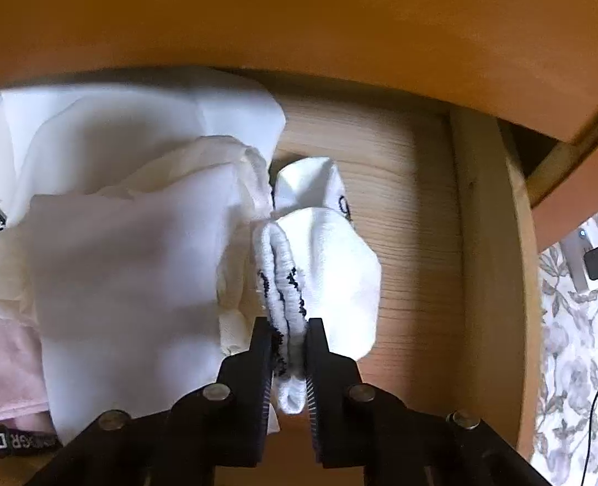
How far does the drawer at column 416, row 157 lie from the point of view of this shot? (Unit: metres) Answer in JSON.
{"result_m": 0.229}
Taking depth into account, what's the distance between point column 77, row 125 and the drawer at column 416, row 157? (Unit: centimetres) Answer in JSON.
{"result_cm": 22.5}
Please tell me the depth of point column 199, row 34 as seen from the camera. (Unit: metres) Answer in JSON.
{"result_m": 0.102}
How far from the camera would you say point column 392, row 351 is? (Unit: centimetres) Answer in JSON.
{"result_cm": 17.9}
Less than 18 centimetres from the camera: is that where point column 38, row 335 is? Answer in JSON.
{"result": true}
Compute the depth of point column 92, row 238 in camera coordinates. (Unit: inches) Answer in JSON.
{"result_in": 4.1}
